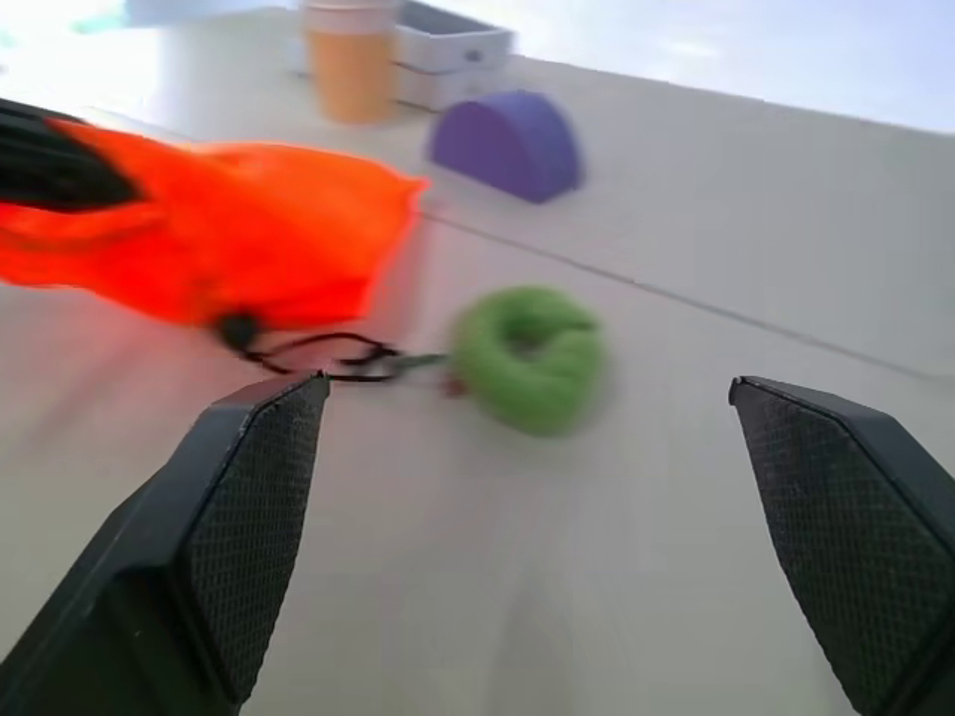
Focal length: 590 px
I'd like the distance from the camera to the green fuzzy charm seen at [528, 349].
Around 23.5 cm.
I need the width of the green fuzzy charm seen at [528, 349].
About 5.8 cm, judging by the image.
